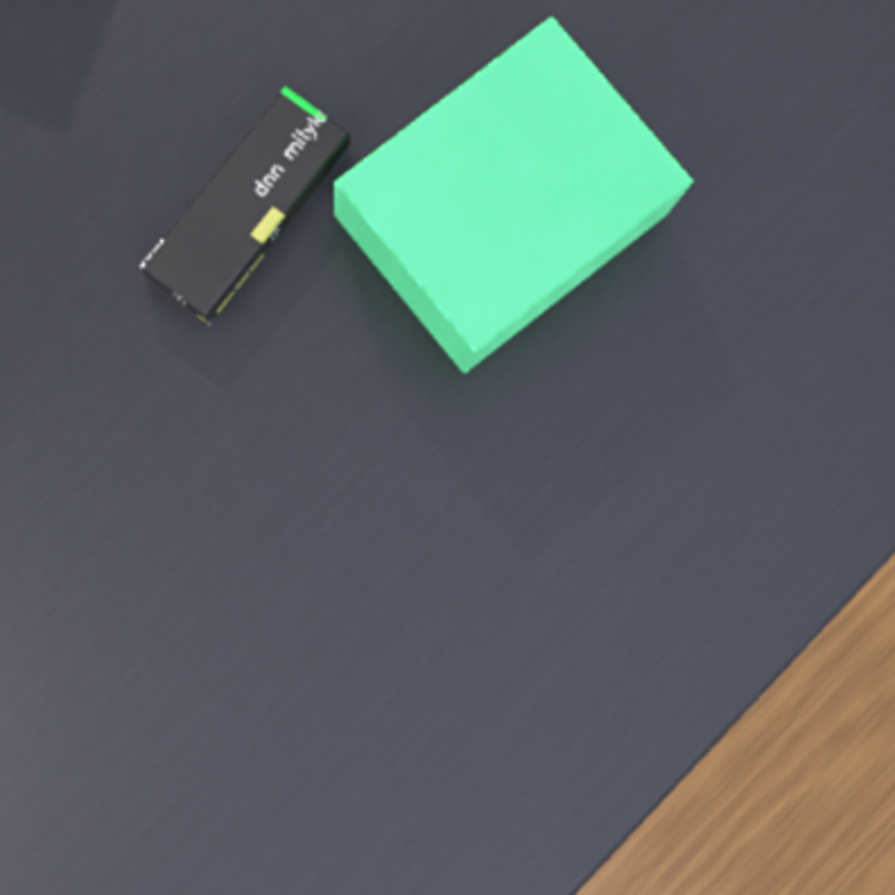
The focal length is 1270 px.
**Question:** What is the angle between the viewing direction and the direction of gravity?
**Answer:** around 9°

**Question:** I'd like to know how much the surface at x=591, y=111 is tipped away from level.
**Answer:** around 0°

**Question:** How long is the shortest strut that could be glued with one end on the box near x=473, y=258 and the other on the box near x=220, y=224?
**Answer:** around 10mm

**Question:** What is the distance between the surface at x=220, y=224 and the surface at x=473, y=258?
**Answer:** around 83mm

